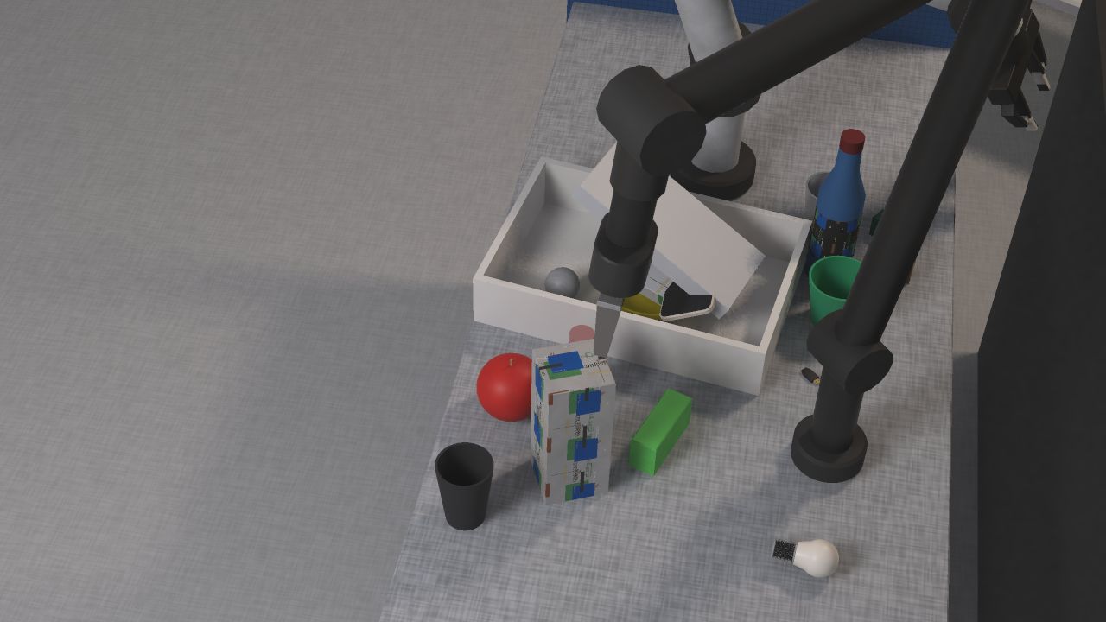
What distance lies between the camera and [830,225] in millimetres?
2109

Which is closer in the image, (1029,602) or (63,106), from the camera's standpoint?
(1029,602)

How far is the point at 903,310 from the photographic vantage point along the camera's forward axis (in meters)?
2.153

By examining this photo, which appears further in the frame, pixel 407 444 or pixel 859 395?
pixel 407 444

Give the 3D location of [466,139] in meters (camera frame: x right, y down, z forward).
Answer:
(-0.183, -0.362, 3.454)

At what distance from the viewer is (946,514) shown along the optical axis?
191.2 centimetres

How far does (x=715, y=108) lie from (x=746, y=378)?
67.8 centimetres

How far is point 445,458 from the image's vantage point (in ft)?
6.079

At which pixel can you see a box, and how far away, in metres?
(571,421), 1.814 metres

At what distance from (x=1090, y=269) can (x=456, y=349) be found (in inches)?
49.11

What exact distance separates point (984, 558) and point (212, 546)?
4.110 feet

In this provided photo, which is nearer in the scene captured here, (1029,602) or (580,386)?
(580,386)

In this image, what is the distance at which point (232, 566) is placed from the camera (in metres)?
2.658

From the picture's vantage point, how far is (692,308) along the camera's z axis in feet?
6.689

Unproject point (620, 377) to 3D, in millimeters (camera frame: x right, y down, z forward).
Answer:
(85, 84, 2055)

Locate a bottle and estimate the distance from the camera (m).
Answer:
(839, 203), 2.083 m

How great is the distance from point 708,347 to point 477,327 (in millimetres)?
306

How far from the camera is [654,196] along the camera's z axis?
1.444 m

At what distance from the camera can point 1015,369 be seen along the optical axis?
2.604 meters
